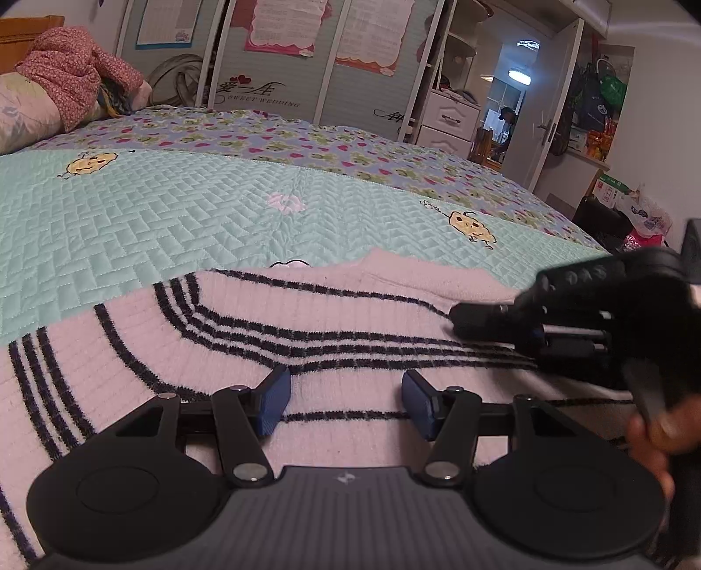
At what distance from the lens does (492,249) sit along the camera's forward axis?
14.60 inches

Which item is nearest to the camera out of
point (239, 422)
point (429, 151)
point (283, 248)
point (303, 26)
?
point (239, 422)

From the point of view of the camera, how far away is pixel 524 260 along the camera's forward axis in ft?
1.23

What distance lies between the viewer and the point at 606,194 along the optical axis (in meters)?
1.39

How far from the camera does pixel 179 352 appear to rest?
0.13 m

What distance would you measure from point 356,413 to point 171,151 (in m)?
0.50

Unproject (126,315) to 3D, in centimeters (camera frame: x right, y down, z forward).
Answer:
(-10.9, 0.8, 13.6)

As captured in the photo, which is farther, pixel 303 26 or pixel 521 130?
pixel 521 130

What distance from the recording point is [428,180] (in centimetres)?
59.8

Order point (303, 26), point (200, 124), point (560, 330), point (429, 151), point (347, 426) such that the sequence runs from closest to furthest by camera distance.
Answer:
point (347, 426), point (560, 330), point (200, 124), point (429, 151), point (303, 26)

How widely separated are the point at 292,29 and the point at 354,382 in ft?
6.67

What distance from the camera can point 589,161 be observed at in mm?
1699

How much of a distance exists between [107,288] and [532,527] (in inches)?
8.72

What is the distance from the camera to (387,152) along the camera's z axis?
0.81m

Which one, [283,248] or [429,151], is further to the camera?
[429,151]

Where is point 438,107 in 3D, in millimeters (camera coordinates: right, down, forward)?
(574, -1175, 1706)

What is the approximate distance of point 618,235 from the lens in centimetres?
116.8

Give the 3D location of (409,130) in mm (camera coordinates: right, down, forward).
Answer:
(404, -1055, 1834)

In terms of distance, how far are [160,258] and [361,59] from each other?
76.33 inches

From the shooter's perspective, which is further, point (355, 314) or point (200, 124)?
point (200, 124)

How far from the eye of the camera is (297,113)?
1.71 m

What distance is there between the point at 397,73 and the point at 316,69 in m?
0.48

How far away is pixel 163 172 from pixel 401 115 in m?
1.82
